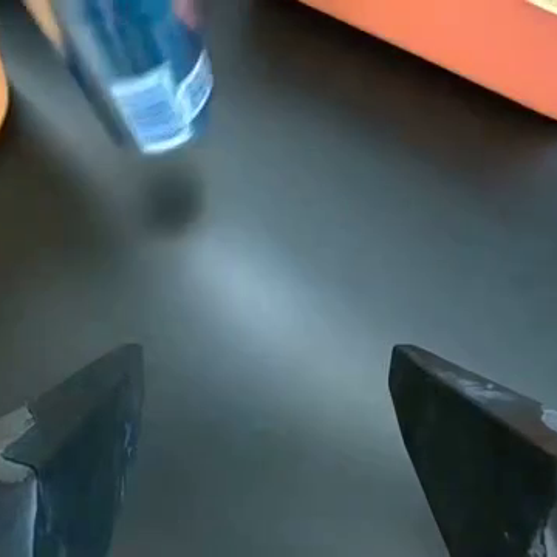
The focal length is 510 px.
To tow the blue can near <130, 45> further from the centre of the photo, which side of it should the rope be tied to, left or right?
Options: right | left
left
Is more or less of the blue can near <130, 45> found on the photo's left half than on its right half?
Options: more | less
more
